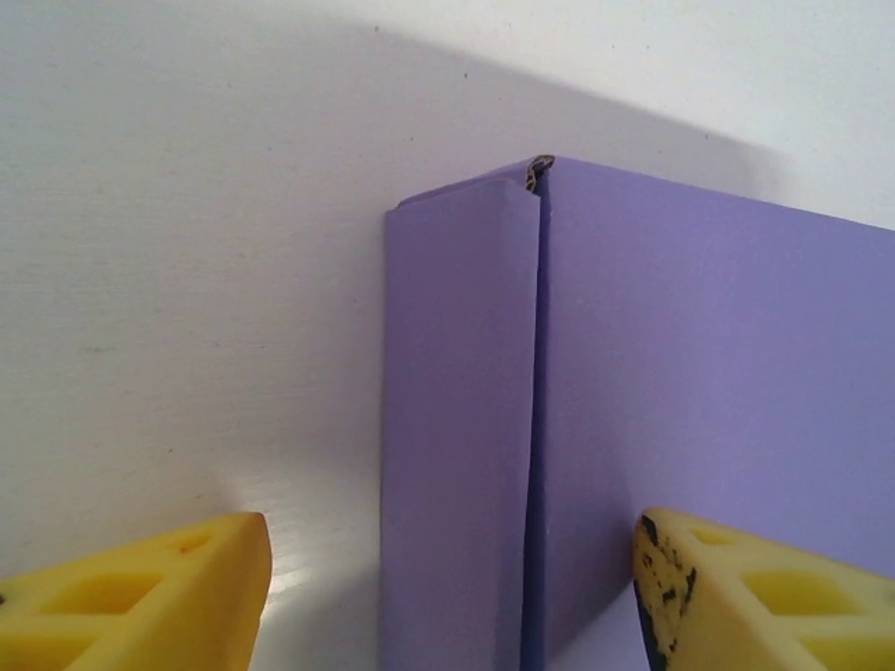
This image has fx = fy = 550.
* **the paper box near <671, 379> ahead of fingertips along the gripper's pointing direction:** 1.4 cm
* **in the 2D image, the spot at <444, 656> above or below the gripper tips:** below
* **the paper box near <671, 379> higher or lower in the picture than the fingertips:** higher
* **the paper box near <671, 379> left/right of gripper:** right
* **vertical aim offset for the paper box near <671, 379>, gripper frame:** up: 2.3 cm
